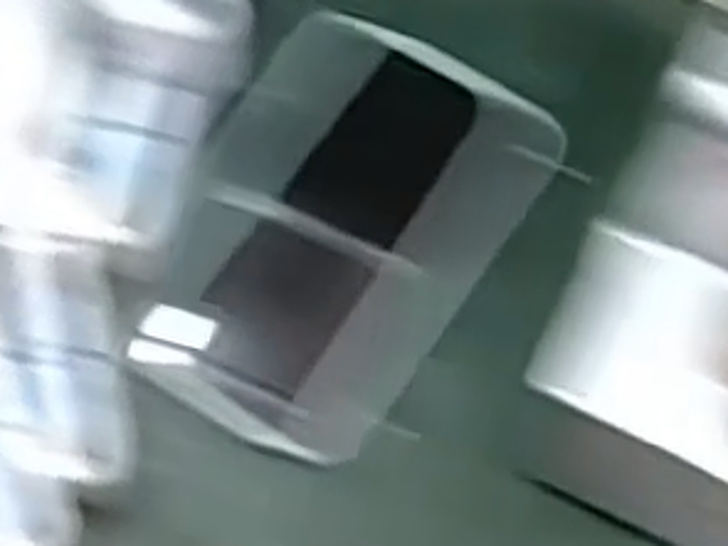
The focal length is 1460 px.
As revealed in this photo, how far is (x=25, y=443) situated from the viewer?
420 mm

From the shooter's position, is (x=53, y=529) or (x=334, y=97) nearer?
(x=53, y=529)

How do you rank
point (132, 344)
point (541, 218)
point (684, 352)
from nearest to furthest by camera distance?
point (684, 352) → point (132, 344) → point (541, 218)

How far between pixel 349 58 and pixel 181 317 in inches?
4.46

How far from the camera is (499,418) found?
46.2 centimetres

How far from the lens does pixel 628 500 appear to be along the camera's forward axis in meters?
0.45

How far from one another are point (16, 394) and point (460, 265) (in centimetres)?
14.9

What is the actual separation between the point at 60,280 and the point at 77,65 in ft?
0.23

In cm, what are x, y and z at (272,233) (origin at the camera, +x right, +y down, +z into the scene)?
(-3.0, -1.3, 47.8)

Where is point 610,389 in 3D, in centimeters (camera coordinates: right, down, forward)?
(6.4, 3.0, 38.3)

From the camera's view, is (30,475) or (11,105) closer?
(30,475)

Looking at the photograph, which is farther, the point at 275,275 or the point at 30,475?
the point at 275,275

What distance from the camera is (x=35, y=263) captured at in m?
0.44

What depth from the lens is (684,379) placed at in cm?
38.2

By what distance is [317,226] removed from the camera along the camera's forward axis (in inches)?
18.97

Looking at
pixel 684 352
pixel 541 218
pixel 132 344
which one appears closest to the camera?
pixel 684 352

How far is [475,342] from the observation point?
469mm

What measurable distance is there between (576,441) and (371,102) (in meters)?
0.14

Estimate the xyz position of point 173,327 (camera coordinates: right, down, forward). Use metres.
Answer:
(-0.059, 0.017, 0.452)

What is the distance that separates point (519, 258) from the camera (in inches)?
18.92

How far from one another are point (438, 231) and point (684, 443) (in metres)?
0.13

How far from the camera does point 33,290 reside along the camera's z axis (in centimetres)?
43.8

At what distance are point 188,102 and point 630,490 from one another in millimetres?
185
